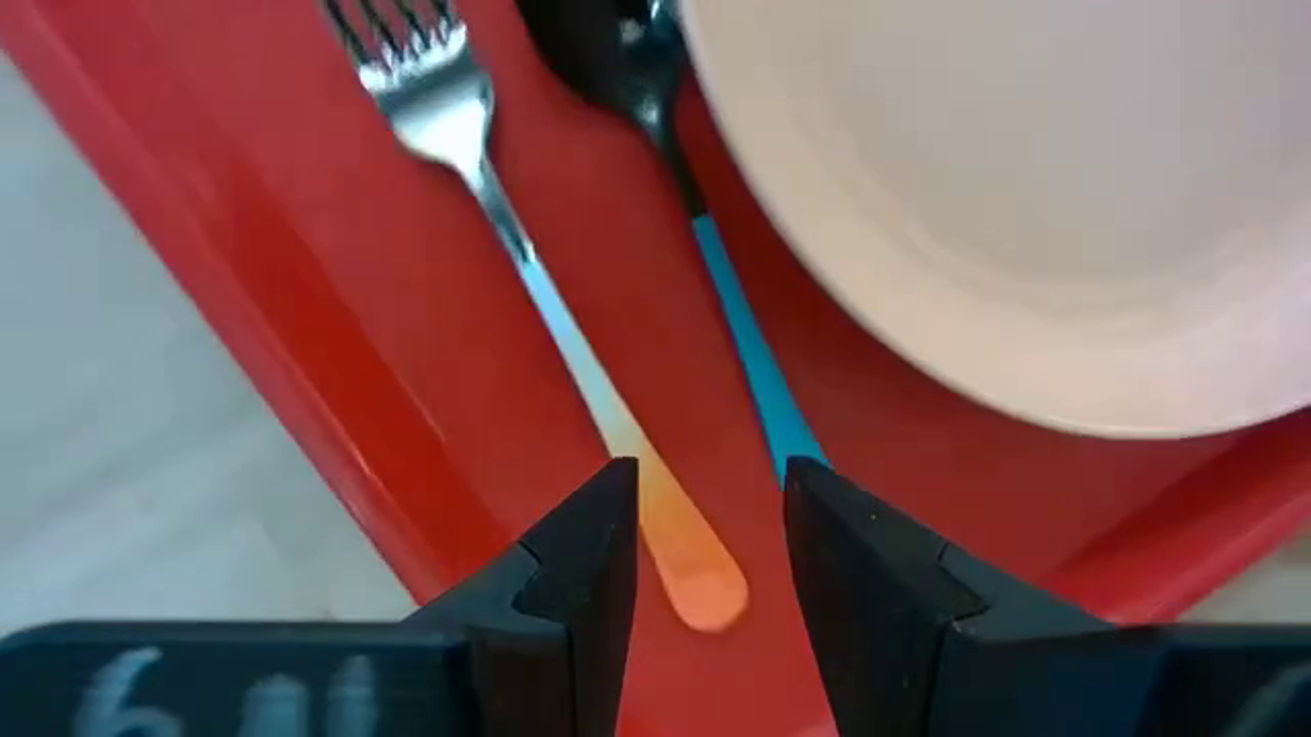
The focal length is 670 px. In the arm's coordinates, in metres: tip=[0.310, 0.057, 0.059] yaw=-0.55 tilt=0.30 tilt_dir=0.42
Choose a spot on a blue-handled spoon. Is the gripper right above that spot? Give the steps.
Blue-handled spoon: pixel (740, 336)
Spot straight below the gripper: (655, 422)
Error right in the image ≈ 0.022 m
Error up in the image ≈ 0.023 m
Image right, in the arm's axes = (cos(yaw), sin(yaw)) = (cos(-0.55), sin(-0.55)) = (0.853, -0.523)
Image up, in the arm's axes = (-sin(yaw), cos(yaw)) = (0.523, 0.853)
Move = error right * image right + error up * image up = 0.022 * (0.853, -0.523) + 0.023 * (0.523, 0.853) = (0.031, 0.008) m
Target = tip + move = (0.310, 0.057) + (0.031, 0.008) = (0.341, 0.065) m
Length of the move = sqrt(0.031^2 + 0.008^2) = 0.032 m
Lined up (within 0.02 m)? 0.032 >= 0.02, so no
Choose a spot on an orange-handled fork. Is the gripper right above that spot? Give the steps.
Orange-handled fork: pixel (461, 152)
Spot straight below the gripper: (655, 422)
Error right in the image ≈ -0.046 m
Error up in the image ≈ 0.067 m
Image right, in the arm's axes = (cos(yaw), sin(yaw)) = (cos(-0.55), sin(-0.55)) = (0.853, -0.523)
Image up, in the arm's axes = (-sin(yaw), cos(yaw)) = (0.523, 0.853)
Move = error right * image right + error up * image up = -0.046 * (0.853, -0.523) + 0.067 * (0.523, 0.853) = (-0.004, 0.081) m
Target = tip + move = (0.310, 0.057) + (-0.004, 0.081) = (0.306, 0.138) m
Length of the move = sqrt((-0.004)^2 + 0.081^2) = 0.081 m
Lined up (within 0.02 m)? 0.081 >= 0.02, so no
